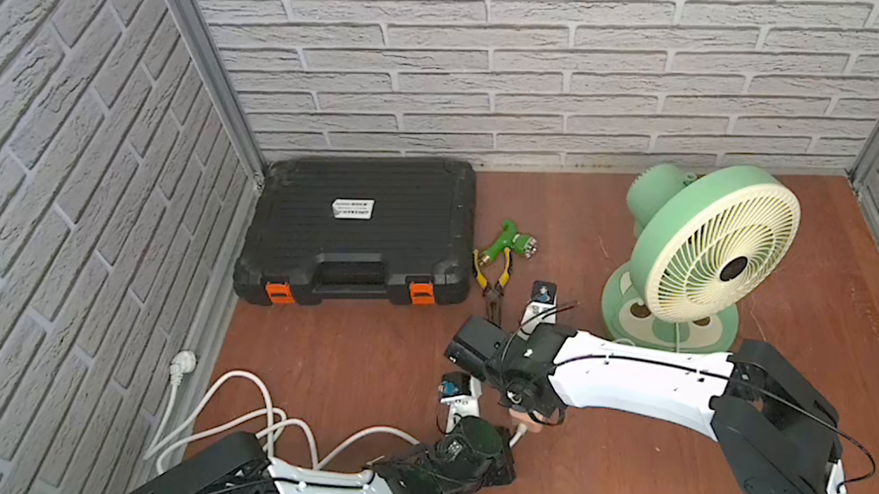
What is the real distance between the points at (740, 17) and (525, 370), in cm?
70.2
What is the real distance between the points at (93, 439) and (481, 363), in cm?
52.8
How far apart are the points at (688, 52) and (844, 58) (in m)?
0.27
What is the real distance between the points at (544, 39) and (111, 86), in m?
0.63
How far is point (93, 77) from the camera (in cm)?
79.6
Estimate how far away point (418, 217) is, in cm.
106.0
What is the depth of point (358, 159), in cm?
123.7
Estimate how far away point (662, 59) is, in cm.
108.4
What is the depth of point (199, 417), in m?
0.91
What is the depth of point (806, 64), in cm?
108.6
